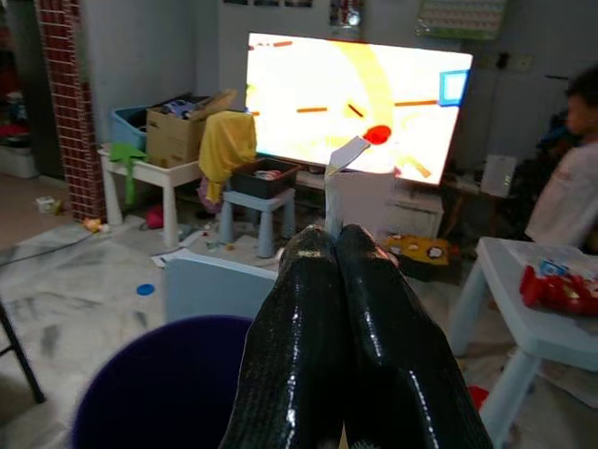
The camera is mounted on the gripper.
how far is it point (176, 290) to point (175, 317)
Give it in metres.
approximately 0.047m
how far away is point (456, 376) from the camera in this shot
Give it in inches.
approximately 2.5in
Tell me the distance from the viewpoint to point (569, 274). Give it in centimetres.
approximately 86.8cm
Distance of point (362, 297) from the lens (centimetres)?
approximately 6.4cm
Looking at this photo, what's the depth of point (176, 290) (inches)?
approximately 23.6in
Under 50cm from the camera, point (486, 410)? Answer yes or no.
no
